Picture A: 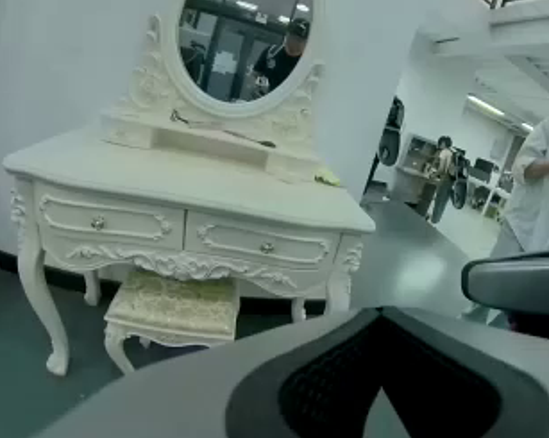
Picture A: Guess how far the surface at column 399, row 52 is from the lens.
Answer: 2.9 feet.
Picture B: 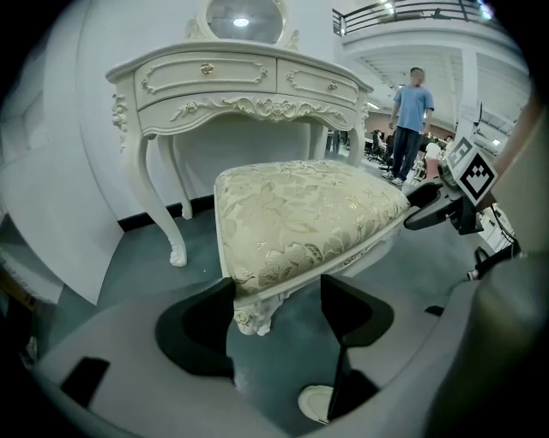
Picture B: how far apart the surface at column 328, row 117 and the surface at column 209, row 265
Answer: 2.3 feet.
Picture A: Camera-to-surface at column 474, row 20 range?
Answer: 6.8 feet.
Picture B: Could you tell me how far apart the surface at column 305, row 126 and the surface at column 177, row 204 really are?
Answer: 3.0 feet.
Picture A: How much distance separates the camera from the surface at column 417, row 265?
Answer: 6.4 feet.
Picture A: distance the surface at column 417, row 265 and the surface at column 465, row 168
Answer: 7.7 feet.
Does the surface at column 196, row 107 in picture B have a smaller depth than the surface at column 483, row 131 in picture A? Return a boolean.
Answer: True
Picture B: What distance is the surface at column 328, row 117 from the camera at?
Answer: 1.2 feet.
